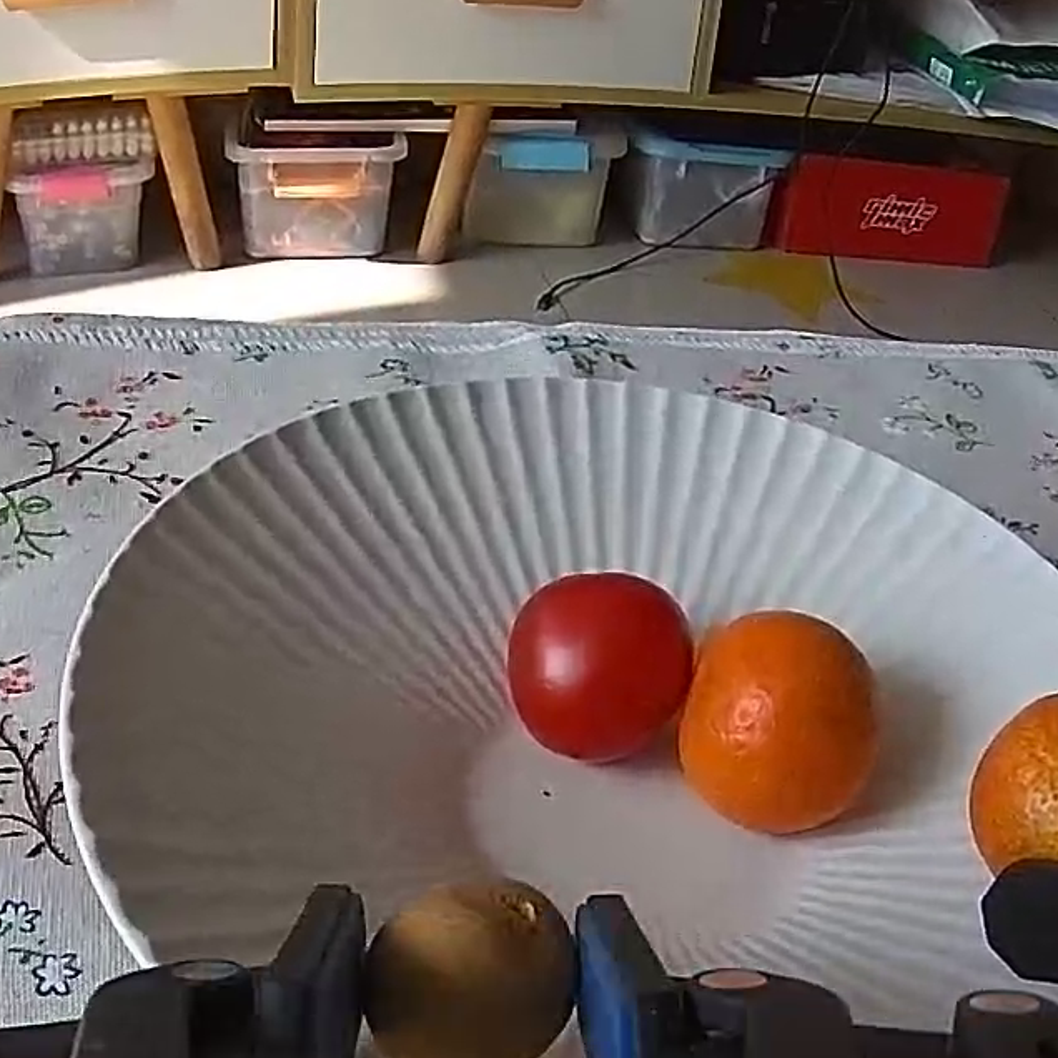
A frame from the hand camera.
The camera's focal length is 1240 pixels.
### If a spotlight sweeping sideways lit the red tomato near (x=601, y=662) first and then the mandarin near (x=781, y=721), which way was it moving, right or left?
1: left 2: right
2

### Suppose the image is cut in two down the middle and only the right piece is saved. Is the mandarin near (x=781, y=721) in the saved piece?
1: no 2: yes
2

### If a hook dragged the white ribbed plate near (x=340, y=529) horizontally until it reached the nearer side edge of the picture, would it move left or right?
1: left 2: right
1

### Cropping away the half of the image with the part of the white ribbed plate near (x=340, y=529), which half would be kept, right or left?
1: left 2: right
2

